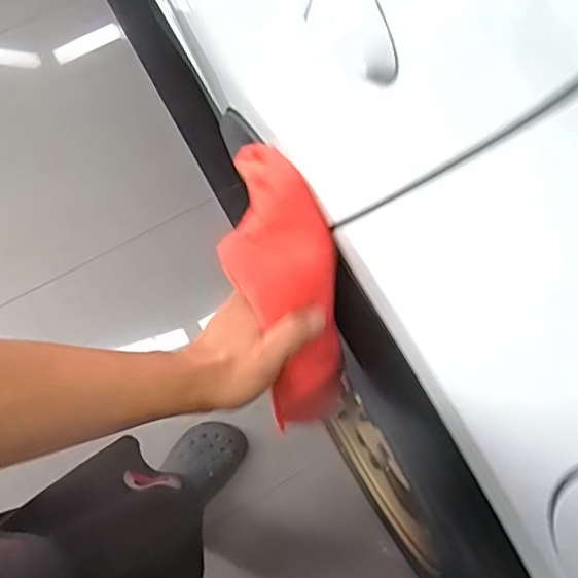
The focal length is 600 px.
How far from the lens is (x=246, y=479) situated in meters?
1.20

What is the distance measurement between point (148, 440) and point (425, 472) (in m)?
0.57

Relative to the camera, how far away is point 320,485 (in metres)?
1.19

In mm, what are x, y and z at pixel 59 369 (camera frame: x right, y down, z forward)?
(-149, 52, 389)

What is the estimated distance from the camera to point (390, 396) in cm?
91.1

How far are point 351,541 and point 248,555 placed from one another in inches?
7.95

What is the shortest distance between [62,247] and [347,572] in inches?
52.44

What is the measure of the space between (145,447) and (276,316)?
0.84m

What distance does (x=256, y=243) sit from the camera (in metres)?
0.45

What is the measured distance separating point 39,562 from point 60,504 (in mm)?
137

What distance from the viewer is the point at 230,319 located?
18.03 inches

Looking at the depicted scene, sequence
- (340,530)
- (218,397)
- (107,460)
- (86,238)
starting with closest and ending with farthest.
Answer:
(218,397) < (107,460) < (340,530) < (86,238)

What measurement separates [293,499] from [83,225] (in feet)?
3.85

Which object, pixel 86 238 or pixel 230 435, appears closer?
pixel 230 435

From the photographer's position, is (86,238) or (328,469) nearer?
(328,469)

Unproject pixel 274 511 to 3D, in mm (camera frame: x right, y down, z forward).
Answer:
(-29, 440, 1184)

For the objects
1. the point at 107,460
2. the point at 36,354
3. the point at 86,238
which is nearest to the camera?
the point at 36,354

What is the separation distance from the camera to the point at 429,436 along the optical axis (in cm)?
89.1

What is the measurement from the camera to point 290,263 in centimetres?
43.8

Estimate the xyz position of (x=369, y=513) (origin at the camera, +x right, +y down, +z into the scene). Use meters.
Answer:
(0.157, 0.438, 1.168)

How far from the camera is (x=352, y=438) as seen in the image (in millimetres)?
931

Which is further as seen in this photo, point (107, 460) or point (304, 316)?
point (107, 460)

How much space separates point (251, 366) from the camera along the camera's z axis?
0.42 meters
